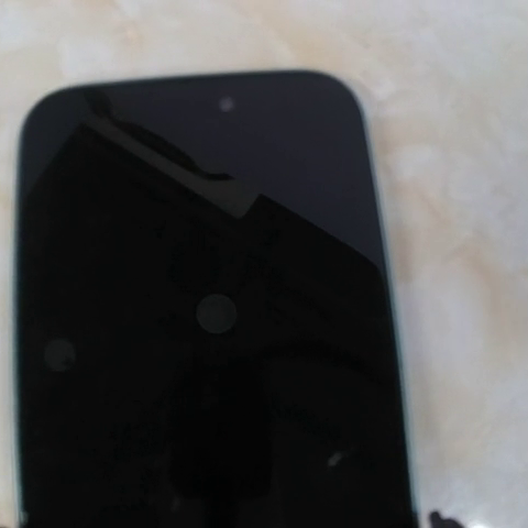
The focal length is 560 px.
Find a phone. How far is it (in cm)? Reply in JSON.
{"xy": [208, 363], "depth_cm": 9.8}
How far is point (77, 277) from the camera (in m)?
0.101
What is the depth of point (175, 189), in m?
0.104
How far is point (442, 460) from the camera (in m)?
0.102
